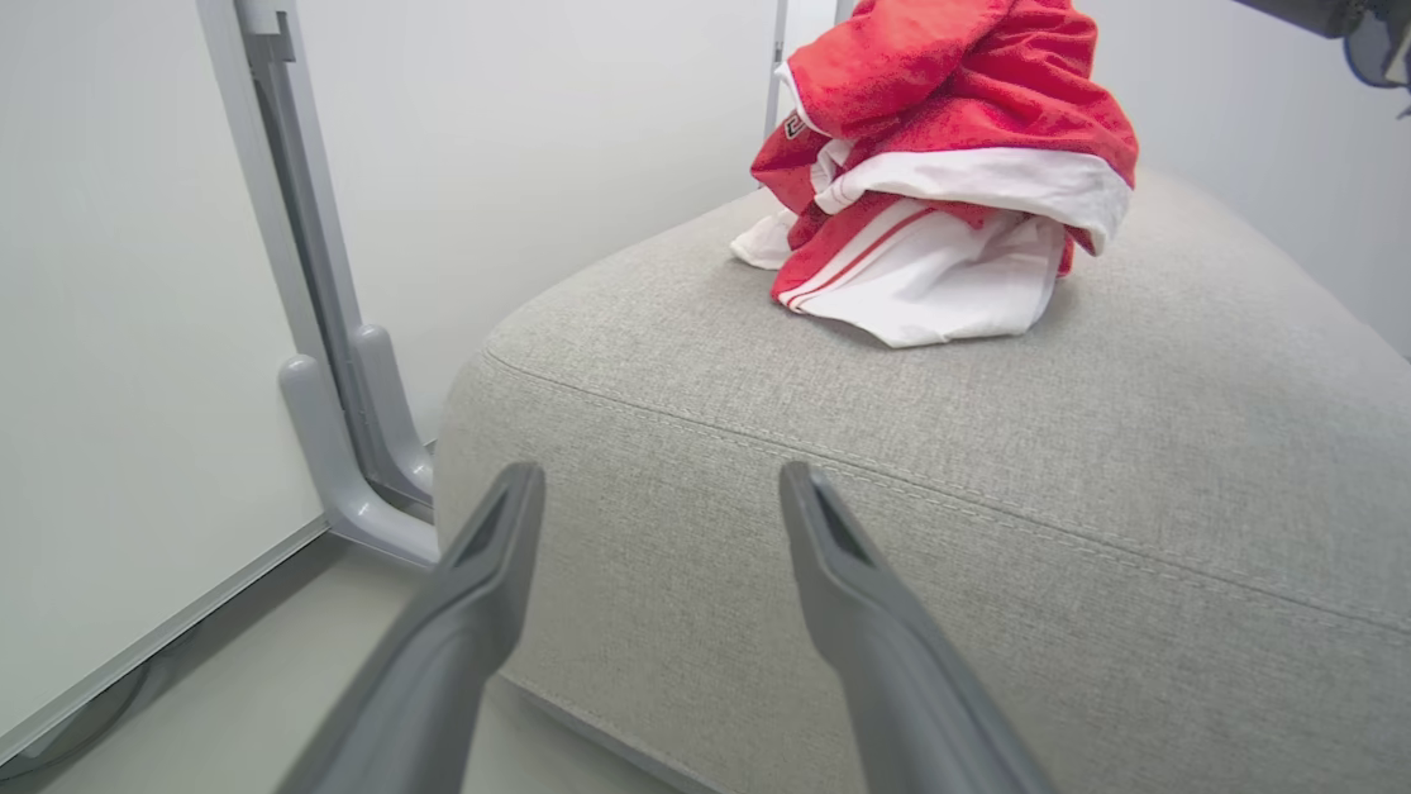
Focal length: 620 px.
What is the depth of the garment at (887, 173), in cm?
30.7
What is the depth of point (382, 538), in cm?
60.2
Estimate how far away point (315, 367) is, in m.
0.554
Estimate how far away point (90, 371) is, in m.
0.403
